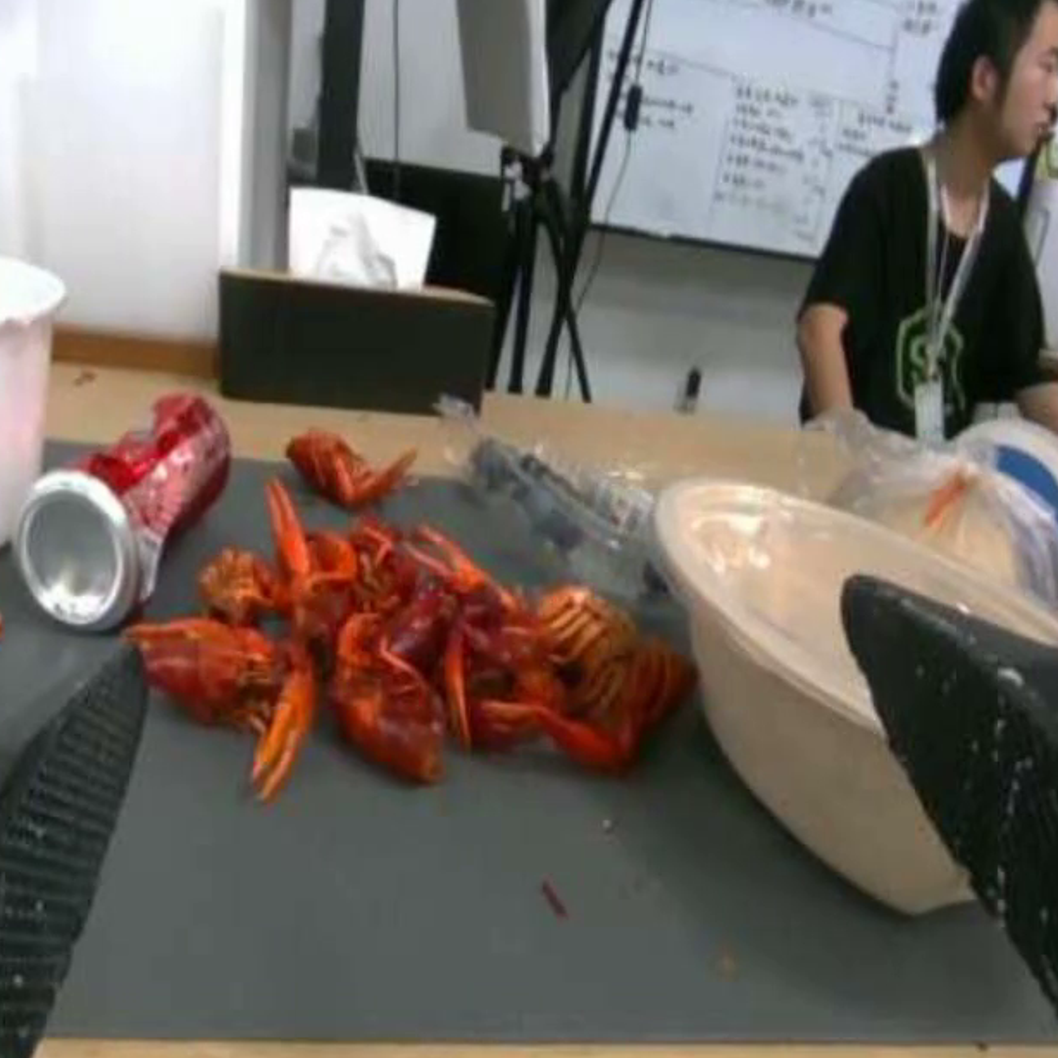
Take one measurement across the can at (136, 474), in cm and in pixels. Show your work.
Real size ≈ 12.5 cm
Opposite edges: (45, 608), (191, 395)
Size in the image = √((191 − 45)² + (608 − 395)²) = 258 px
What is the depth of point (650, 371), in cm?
288.1
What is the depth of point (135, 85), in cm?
68.2
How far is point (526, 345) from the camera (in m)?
2.47
